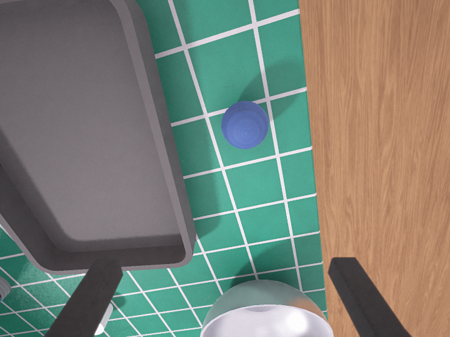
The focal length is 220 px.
Estimate how much forward motion is left before the fingertips draw even with the ball at (245, 125).
=> Approximately 10.2 centimetres.
Estimate how much forward motion is left before the fingertips draw even with the bowl at (265, 316).
=> Approximately 15.2 centimetres.
Estimate how much forward motion is left before the fingertips draw even with the tray at (87, 140).
=> Approximately 14.2 centimetres.
Estimate how much forward motion is left before the fingertips draw even with the point at (114, 179).
=> Approximately 14.5 centimetres.
